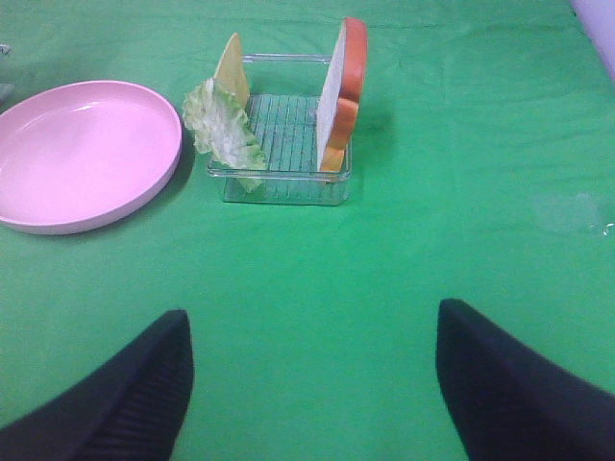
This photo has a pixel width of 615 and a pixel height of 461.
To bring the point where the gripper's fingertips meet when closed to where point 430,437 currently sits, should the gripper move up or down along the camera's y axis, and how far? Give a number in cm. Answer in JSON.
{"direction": "down", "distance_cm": 12.2}

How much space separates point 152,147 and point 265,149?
0.386 ft

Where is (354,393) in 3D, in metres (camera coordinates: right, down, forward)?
(0.034, 0.130, 0.348)

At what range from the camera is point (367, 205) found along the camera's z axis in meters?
0.461

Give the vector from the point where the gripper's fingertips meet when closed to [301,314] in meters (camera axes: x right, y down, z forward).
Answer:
(-0.005, 0.051, 0.267)

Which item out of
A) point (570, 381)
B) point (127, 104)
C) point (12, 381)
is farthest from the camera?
point (127, 104)

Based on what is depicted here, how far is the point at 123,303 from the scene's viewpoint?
0.397 metres

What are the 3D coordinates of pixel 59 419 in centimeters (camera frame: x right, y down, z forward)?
(-3.7, 3.1, 7.2)

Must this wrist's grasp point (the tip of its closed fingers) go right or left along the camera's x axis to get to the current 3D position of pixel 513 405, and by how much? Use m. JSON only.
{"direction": "right", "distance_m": 0.035}

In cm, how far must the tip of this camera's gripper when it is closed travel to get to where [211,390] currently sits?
25.9

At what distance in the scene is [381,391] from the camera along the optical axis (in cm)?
34.8

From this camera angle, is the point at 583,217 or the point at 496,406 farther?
the point at 583,217

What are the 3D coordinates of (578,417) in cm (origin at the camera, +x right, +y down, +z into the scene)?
(3.9, 2.9, 6.9)

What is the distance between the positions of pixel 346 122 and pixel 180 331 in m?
0.340

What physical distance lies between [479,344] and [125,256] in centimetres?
38.5

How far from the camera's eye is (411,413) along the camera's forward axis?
339mm

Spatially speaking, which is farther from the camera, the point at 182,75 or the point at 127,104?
the point at 182,75

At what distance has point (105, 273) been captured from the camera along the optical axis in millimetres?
416

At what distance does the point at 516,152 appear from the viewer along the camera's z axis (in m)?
0.508

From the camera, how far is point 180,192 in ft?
1.560

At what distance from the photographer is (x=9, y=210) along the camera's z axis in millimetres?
449

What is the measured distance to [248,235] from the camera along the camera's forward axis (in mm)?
440

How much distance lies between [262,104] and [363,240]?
225 millimetres

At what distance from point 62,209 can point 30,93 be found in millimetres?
215

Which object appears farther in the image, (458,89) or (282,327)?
(458,89)

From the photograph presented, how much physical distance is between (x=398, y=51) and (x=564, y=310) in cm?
38.8

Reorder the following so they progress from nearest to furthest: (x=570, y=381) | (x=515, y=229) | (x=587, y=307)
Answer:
(x=570, y=381) → (x=587, y=307) → (x=515, y=229)
